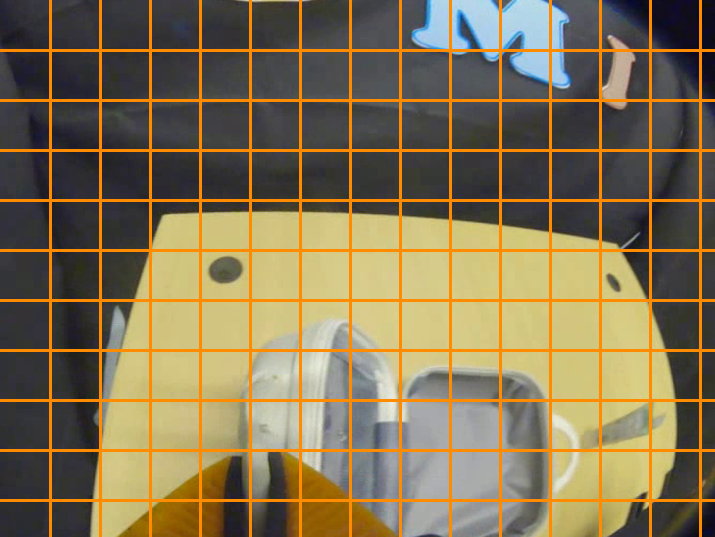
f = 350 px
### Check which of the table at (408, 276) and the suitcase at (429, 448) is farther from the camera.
The table is farther.

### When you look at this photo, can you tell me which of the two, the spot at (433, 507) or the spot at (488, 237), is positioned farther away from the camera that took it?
That's the spot at (488, 237).

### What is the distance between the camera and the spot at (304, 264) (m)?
Around 0.598 meters.

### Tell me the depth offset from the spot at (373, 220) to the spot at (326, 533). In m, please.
-0.638 meters, approximately.

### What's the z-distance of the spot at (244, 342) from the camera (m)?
Maybe 0.473 meters.

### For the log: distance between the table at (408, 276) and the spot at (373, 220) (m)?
I get 0.168 meters.

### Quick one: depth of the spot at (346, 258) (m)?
Somewhere near 0.624 meters.

